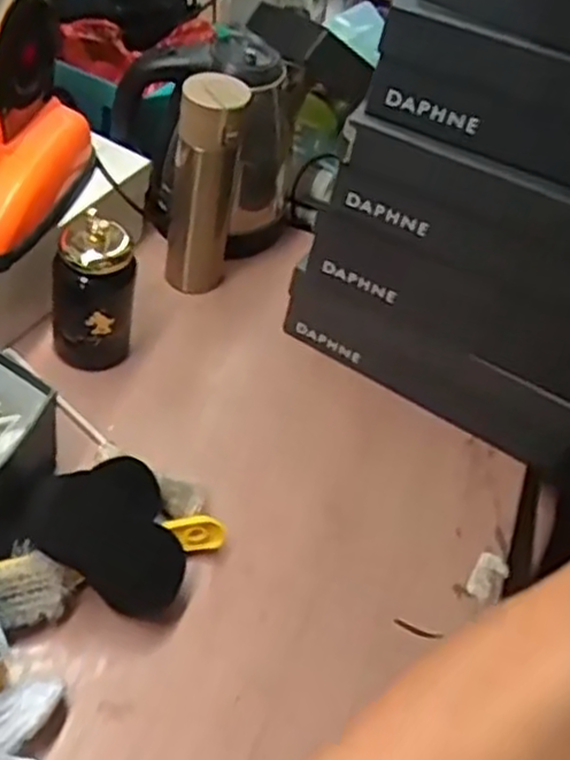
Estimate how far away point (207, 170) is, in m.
0.830
